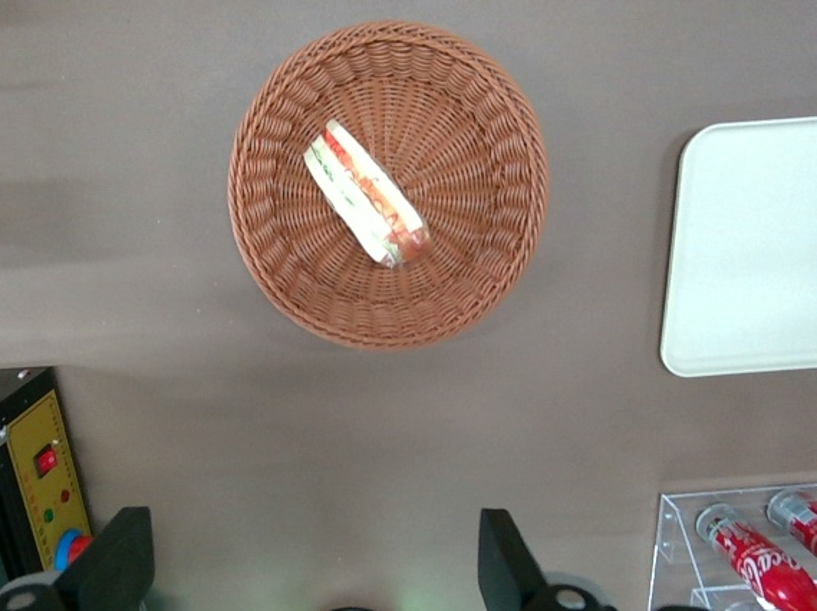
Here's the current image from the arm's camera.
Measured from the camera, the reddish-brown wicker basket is 52.6 cm away.
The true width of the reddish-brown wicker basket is 28.9 cm.
